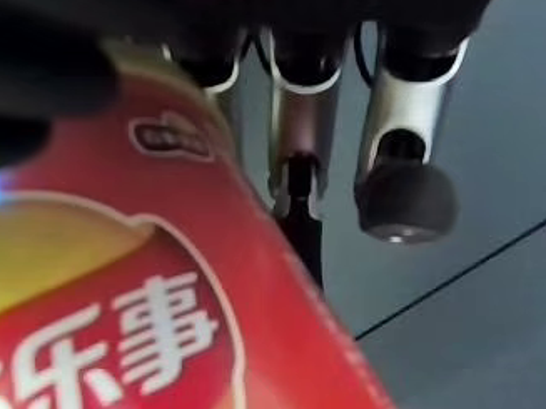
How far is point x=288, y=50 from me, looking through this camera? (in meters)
Point x=288, y=50 sits about 0.117 meters away.
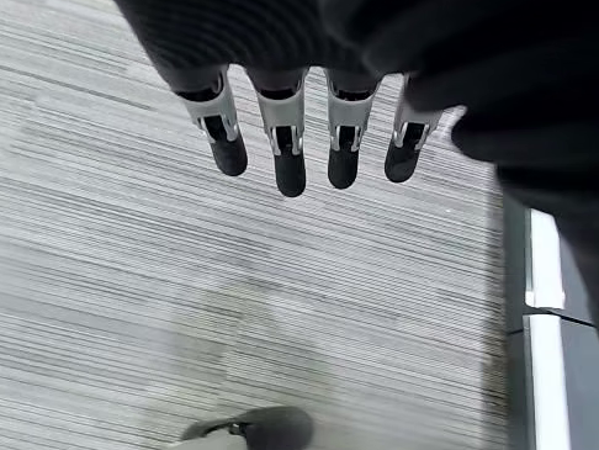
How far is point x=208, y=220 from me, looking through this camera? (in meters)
Point x=208, y=220 sits about 0.575 meters away.
